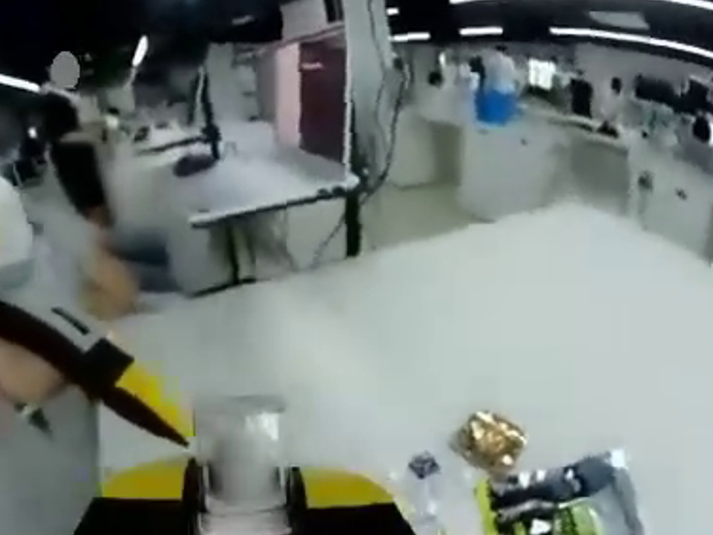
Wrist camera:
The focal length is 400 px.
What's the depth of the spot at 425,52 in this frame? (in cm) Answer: about 462 cm
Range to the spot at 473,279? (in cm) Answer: about 62 cm
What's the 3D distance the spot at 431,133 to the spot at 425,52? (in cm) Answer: about 205 cm
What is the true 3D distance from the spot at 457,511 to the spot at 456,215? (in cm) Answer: about 299 cm
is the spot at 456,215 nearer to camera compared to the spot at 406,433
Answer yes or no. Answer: no
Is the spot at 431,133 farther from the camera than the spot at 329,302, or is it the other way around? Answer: the spot at 431,133
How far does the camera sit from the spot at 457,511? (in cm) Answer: about 27 cm
